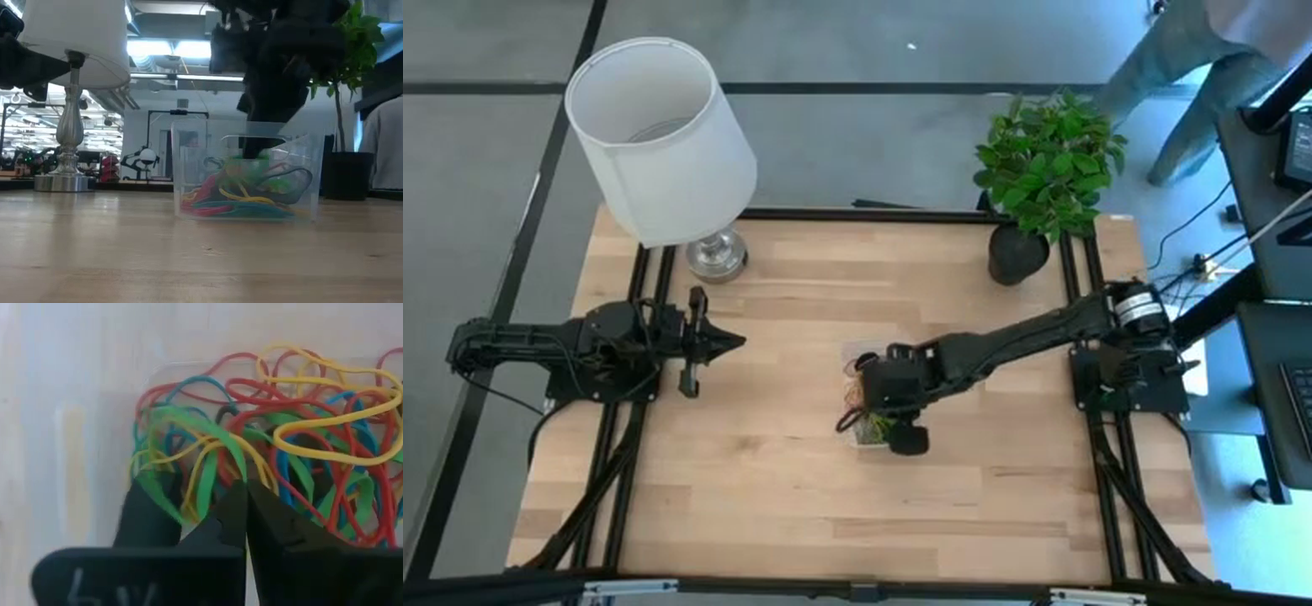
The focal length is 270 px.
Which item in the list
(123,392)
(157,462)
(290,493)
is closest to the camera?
(290,493)

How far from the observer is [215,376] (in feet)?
0.54

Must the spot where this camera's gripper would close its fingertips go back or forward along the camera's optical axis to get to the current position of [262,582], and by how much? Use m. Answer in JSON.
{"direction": "back", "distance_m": 0.033}

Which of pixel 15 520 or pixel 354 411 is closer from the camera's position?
pixel 354 411

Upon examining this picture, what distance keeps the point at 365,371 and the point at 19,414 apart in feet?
0.70

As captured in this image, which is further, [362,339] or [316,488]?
[362,339]

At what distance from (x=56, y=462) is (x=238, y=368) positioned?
0.13m

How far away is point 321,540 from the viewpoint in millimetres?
62

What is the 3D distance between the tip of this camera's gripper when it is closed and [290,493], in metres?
0.03

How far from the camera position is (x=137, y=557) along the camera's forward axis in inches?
1.37

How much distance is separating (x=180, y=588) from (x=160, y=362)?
0.15 metres

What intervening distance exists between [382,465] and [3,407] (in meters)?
0.23

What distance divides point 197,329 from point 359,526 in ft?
0.47

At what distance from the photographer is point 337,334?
0.517 ft

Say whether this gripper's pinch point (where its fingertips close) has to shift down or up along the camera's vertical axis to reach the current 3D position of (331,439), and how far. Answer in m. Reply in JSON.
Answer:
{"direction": "up", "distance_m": 0.026}

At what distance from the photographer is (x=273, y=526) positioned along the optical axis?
6.9 centimetres

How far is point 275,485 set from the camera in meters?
0.13

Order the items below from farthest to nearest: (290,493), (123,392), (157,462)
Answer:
(123,392), (157,462), (290,493)

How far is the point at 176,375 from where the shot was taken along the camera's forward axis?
168 mm

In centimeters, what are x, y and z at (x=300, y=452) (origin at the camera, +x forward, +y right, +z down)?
(12.2, 4.5, -0.1)

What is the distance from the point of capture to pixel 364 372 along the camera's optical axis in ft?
0.50

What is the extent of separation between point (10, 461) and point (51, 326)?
0.295ft

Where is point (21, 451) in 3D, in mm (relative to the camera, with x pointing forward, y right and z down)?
(178, -115, -2)

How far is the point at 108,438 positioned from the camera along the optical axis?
17.2 cm

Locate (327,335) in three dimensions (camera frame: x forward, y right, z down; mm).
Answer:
(158, 75, -71)

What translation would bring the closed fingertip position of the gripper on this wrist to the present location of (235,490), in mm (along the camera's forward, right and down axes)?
(-14, -4, -6)

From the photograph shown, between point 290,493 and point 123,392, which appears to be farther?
point 123,392
